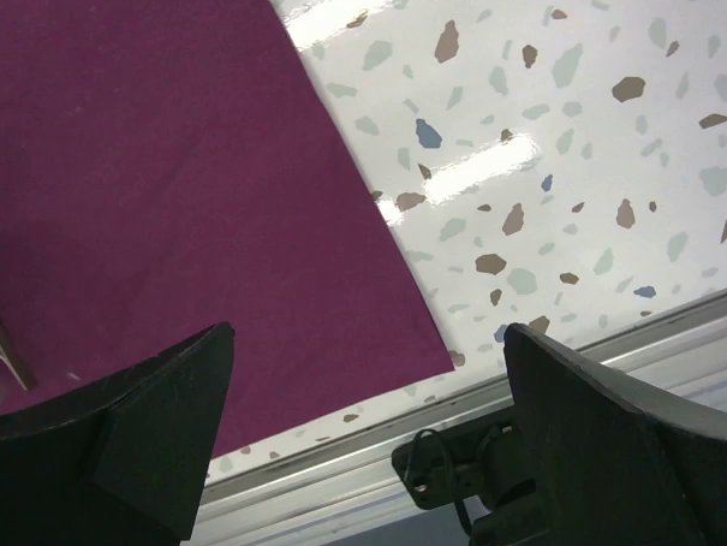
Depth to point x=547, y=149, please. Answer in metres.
0.297 metres
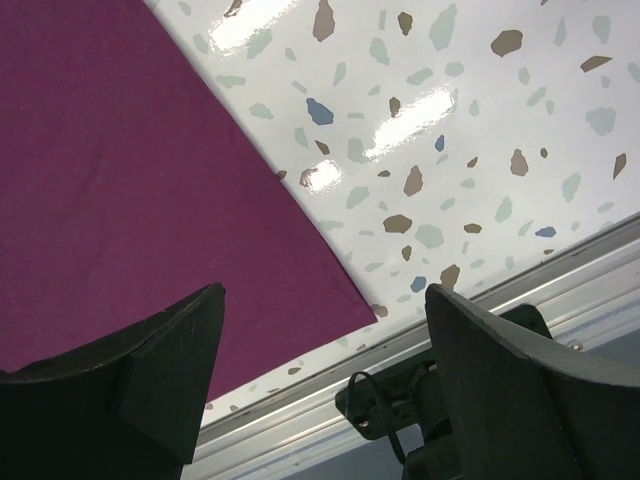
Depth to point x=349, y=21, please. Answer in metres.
0.234 metres
